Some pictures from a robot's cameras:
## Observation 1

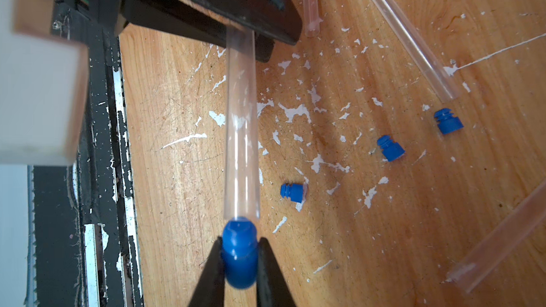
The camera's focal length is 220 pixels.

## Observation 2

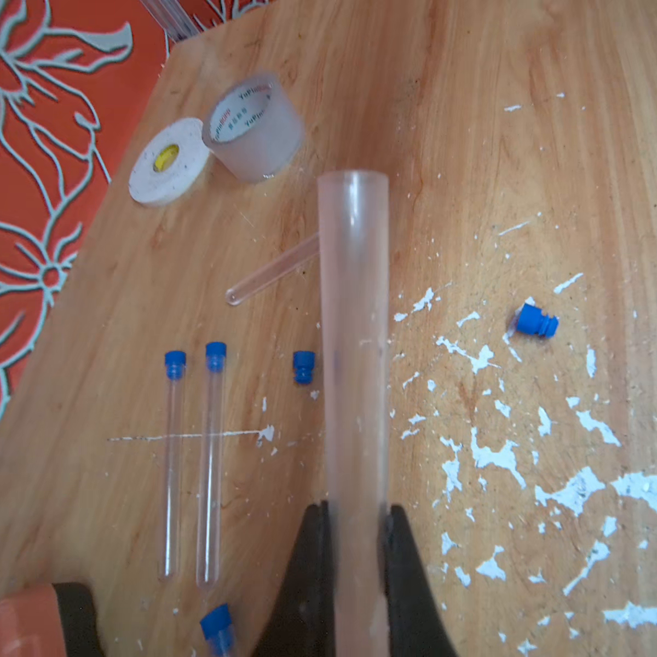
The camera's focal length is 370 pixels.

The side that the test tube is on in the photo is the left.
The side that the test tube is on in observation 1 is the right.
